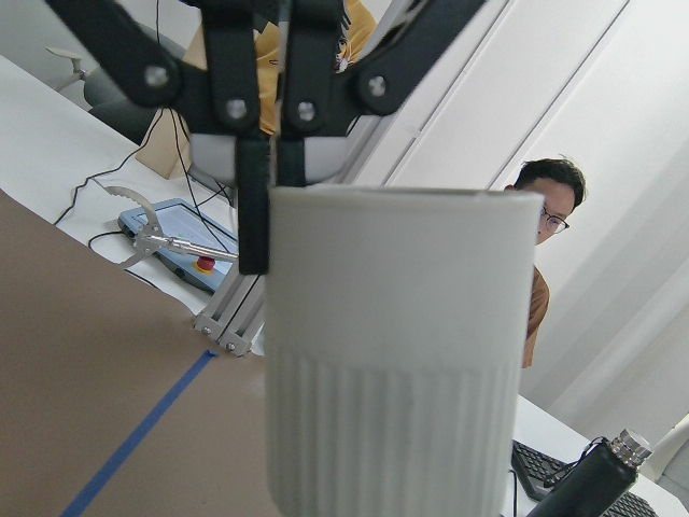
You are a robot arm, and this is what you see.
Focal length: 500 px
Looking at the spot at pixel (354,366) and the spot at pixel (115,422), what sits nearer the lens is the spot at pixel (354,366).
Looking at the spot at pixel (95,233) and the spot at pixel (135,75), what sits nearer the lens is the spot at pixel (135,75).
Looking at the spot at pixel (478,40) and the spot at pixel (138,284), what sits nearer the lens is the spot at pixel (138,284).
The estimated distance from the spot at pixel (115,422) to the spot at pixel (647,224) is 255 centimetres.
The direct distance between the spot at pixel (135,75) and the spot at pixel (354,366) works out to 8 centimetres.
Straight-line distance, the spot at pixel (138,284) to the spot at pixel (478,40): 208 centimetres.
